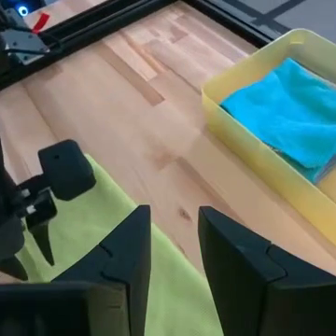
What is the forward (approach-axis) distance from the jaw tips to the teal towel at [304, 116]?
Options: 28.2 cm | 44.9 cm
28.2 cm
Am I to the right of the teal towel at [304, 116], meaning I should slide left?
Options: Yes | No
No
